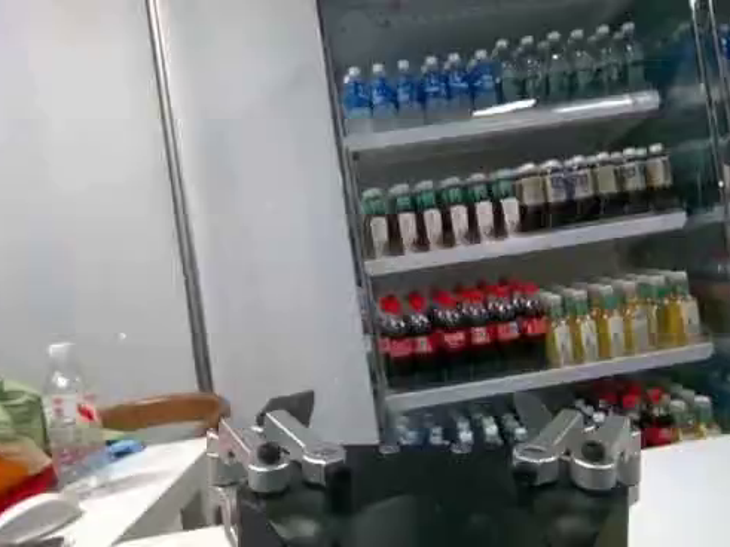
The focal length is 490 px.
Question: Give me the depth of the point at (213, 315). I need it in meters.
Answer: 1.84 meters

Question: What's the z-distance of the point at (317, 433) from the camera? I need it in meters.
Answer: 1.82 meters

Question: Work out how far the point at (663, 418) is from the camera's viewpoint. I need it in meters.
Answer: 1.26 meters

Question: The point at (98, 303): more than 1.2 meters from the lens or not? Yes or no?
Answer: yes

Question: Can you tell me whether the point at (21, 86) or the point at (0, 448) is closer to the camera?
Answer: the point at (0, 448)

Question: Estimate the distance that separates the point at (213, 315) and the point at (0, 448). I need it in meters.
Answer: 1.12 meters

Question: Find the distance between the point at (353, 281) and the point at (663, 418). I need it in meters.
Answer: 1.06 meters

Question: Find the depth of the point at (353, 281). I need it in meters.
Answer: 1.81 meters

